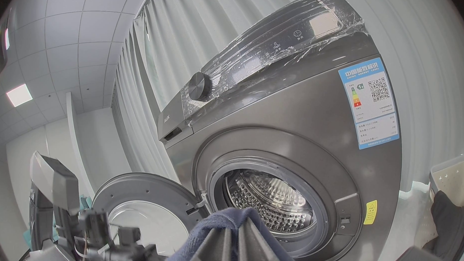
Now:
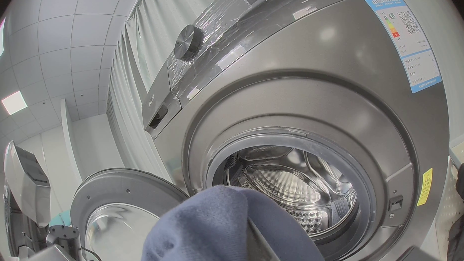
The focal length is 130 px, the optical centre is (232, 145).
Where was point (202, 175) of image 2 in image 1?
[207, 181]
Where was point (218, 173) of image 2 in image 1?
[219, 180]
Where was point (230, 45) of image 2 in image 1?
[231, 99]
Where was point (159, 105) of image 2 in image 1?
[175, 126]
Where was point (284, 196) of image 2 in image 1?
[275, 198]
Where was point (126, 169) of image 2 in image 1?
[146, 173]
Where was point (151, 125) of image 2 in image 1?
[165, 138]
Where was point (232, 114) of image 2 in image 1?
[231, 144]
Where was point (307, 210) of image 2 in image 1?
[293, 212]
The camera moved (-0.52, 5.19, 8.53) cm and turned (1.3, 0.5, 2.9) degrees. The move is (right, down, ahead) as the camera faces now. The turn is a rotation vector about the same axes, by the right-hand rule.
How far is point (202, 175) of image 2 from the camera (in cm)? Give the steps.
Match in image 1: (207, 181)
Lens distortion: small
Without the rotation = (207, 181) rotated by (-1.3, -0.5, -2.9) degrees = (208, 186)
Shift in y = 186 - 175 = 11 px
Pixels from centre = 186 - 145 = 41 px
Depth = (focal length * move down - pixels from centre * move ahead) / shift = (130 * 5.19 - 41 * 8.53) / 11 = (674.7 - 349.73) / 11 = 324.97 / 11 = 29.5 cm
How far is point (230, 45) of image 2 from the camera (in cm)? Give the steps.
Match in image 1: (231, 99)
Lens distortion: too large to triangulate
Depth ~ 14.3 cm
